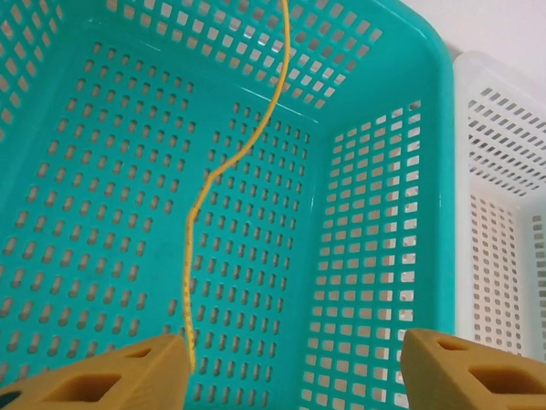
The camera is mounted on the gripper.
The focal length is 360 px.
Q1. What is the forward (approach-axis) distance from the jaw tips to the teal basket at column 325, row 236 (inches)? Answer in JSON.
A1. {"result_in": 6.4}

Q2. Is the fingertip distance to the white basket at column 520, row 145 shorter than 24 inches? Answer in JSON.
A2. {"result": true}

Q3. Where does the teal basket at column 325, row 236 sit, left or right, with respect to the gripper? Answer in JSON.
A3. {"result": "right"}

